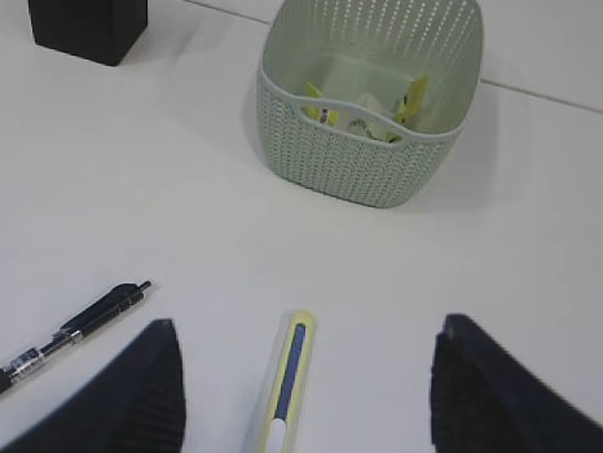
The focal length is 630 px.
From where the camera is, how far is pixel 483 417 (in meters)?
0.09

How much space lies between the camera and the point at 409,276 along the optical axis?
17.59 inches

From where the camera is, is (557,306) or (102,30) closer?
(557,306)

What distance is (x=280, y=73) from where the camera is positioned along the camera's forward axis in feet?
1.65

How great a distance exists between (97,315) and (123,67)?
0.817 feet

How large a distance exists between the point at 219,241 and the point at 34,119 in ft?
0.59

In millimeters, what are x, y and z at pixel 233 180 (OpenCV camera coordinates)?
(-51, -35, 479)

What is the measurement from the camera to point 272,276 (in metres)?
0.43

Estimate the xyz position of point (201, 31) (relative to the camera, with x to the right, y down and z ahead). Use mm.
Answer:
(-94, -183, 591)

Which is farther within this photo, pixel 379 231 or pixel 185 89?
pixel 185 89

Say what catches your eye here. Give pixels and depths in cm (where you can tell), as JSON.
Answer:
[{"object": "yellow knife", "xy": [281, 414], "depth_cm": 35.9}, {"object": "waste paper", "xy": [366, 101]}]

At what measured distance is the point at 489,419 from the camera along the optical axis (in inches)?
3.56

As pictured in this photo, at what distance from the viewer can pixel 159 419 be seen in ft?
0.34

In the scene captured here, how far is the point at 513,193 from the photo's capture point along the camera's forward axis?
517 millimetres

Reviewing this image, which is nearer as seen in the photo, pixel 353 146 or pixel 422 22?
pixel 353 146

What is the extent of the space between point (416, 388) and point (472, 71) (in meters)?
0.25

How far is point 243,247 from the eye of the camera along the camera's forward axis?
44.0 cm

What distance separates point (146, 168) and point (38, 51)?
0.16m
